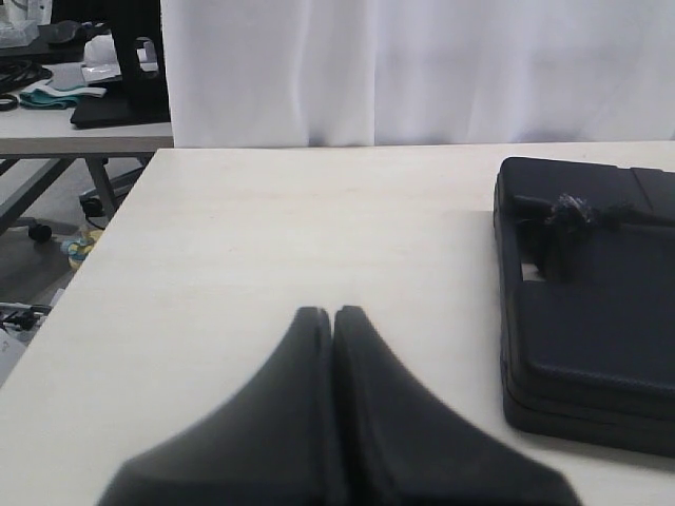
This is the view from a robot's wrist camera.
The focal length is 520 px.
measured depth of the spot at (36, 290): 1.730 m
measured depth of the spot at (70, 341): 0.388 m
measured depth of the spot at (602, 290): 0.338 m
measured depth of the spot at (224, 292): 0.434 m
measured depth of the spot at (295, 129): 0.663 m
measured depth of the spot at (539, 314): 0.322 m
